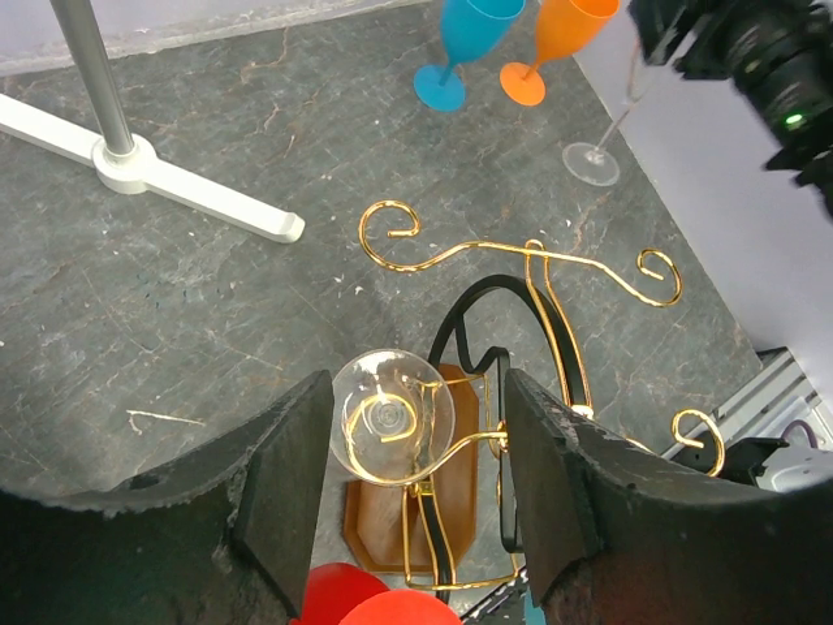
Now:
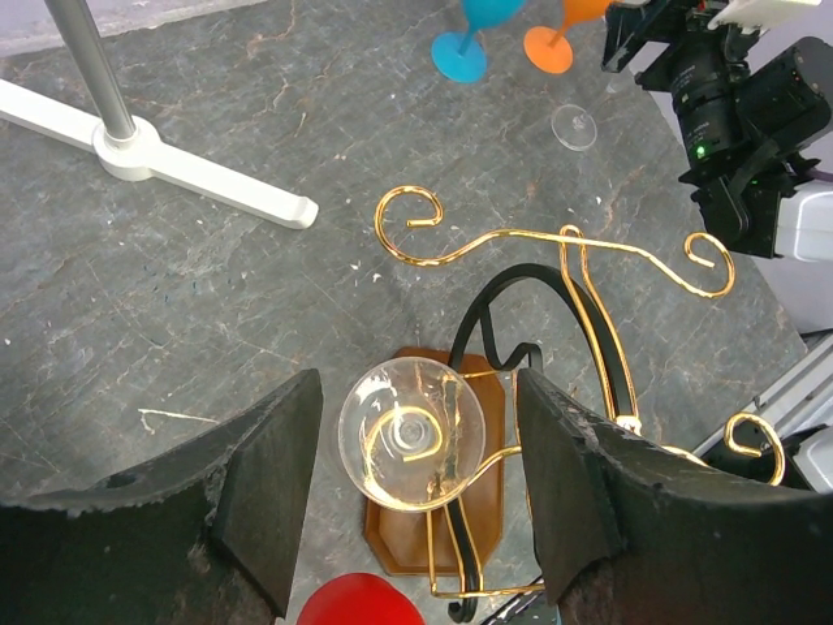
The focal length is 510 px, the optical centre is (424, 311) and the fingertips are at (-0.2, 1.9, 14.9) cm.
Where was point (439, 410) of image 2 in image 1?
[413, 397]
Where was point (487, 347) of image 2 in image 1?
[461, 355]
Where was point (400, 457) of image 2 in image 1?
[378, 438]
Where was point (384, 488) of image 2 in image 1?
[363, 465]
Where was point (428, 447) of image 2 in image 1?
[404, 430]
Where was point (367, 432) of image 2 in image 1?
[349, 414]
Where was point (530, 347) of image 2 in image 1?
[499, 350]
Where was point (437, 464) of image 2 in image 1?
[412, 444]
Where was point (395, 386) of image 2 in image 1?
[375, 374]
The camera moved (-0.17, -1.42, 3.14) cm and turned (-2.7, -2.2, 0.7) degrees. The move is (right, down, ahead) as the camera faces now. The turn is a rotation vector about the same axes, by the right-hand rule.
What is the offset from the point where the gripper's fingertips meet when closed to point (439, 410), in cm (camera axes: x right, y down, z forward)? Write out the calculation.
In image 1: (413, 397)
Lens distortion: small
Without the rotation = (413, 397) rotated by (2.7, 2.2, -0.7) degrees = (433, 372)
Shift in y = 372 - 410 = -38 px
Pixels from centre = 372 - 311 = 61 px
Depth = (focal length × move down - pixels from centre × move ahead) / shift = (510 × (-1.42) - 61 × 3.14) / (-38) = (-724.2 - 191.54) / (-38) = -915.74 / (-38) = 24.1 cm
Right of the camera = (x - centre x) × depth / focal length = (439 - 424) × 24.1 / 510 = 0.7 cm
Down from the camera = (y - centre y) × depth / focal length = (410 - 311) × 24.1 / 510 = 4.7 cm
From the fingertips = (right, down, depth) - fingertips = (0.7, 4.7, 24.1) - (-0.2, 1.9, 14.9) = (0.9, 2.8, 9.2) cm
Between the fingers? no
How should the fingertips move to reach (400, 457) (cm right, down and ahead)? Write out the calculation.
In image 1: (378, 438)
Lens distortion: small
Without the rotation = (378, 438) rotated by (2.7, 2.2, -0.7) degrees = (399, 413)
Shift in y = 413 - 457 = -44 px
Pixels from centre = 413 - 311 = 102 px
Depth = (focal length × move down - pixels from centre × move ahead) / shift = (510 × (-1.42) - 102 × 3.14) / (-44) = (-724.2 - 320.28) / (-44) = -1044.48 / (-44) = 23.7 cm
Right of the camera = (x - centre x) × depth / focal length = (400 - 424) × 23.7 / 510 = -1.1 cm
Down from the camera = (y - centre y) × depth / focal length = (457 - 311) × 23.7 / 510 = 6.8 cm
From the fingertips = (right, down, depth) - fingertips = (-1.1, 6.8, 23.7) - (-0.2, 1.9, 14.9) = (-0.9, 4.9, 8.8) cm
Between the fingers? no
